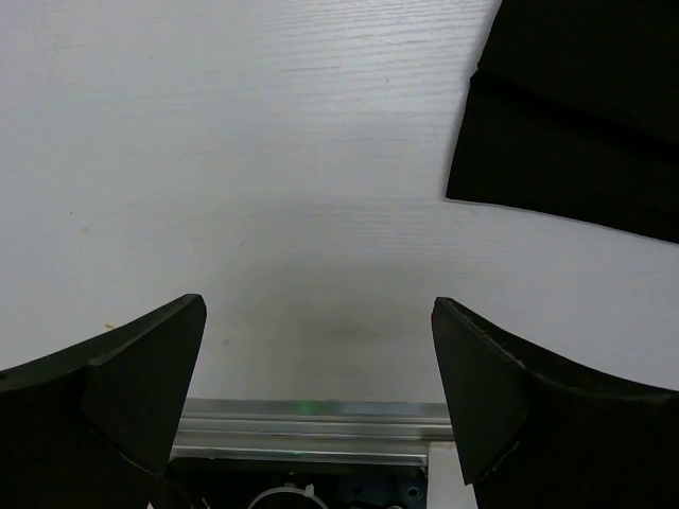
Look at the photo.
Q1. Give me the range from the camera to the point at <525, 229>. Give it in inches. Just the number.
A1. 9.8

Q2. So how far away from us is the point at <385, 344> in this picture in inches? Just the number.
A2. 11.0

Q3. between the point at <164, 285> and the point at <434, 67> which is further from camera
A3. point at <164, 285>

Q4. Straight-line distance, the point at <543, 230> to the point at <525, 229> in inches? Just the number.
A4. 0.4

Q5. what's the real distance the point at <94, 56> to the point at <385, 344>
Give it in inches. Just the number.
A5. 10.0

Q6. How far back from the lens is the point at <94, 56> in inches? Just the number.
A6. 9.8

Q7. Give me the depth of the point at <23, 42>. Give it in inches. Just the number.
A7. 9.8

